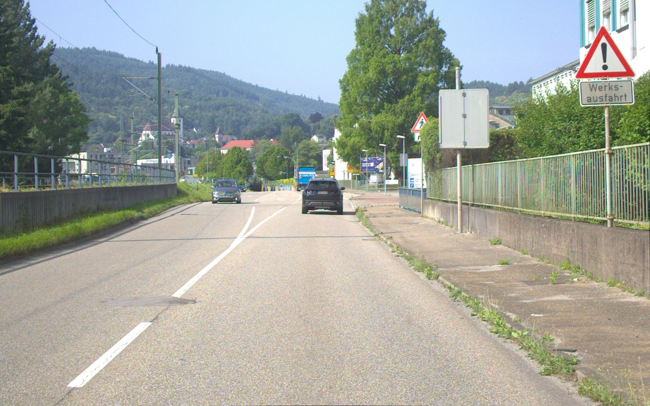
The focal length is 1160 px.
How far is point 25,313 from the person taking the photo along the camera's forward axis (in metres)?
13.5

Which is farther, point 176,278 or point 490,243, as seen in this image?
point 490,243

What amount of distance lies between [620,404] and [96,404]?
11.6 ft

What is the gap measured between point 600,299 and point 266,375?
6308 millimetres

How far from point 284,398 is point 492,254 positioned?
48.5 feet

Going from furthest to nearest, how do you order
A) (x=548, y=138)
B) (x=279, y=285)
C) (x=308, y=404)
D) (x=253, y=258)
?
(x=548, y=138)
(x=253, y=258)
(x=279, y=285)
(x=308, y=404)

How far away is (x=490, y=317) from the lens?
1288 cm

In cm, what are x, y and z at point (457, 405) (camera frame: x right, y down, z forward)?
(95, 145, 817)

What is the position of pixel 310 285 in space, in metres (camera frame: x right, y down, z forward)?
(-0.18, 1.28, 17.41)

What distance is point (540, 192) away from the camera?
22251mm

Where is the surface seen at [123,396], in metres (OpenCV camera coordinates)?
(-1.42, 1.40, 8.28)

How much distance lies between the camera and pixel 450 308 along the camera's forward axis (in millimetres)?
14285

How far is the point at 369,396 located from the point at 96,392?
198 centimetres

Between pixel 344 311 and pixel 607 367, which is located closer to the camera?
pixel 607 367

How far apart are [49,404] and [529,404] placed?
334cm

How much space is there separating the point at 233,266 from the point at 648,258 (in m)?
8.57

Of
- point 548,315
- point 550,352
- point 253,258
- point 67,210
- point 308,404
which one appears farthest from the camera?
point 67,210

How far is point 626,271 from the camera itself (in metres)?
15.2

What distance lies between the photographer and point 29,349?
10.6 meters

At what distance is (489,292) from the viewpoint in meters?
15.5

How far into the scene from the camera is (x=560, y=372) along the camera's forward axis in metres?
9.23

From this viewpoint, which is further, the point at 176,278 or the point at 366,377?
the point at 176,278

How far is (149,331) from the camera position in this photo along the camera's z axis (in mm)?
11939
